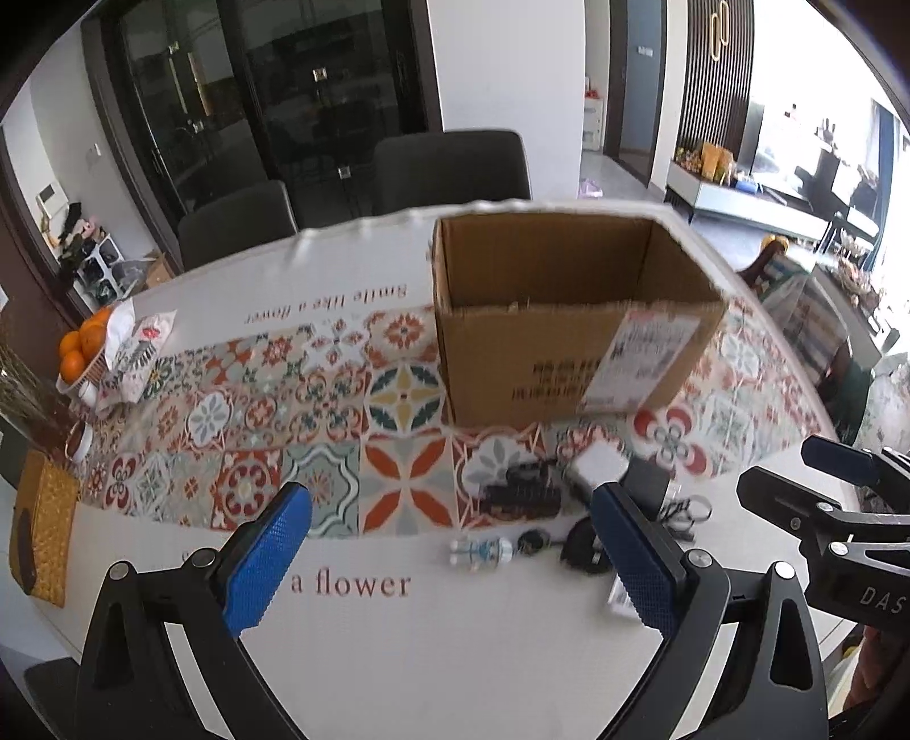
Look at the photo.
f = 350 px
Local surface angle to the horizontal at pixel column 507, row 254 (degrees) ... 87 deg
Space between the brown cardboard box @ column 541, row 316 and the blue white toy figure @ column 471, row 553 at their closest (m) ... 0.107 metres
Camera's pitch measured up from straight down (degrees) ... 38 deg
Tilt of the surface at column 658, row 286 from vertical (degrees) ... 1 deg
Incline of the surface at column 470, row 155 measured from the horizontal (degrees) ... 64 deg
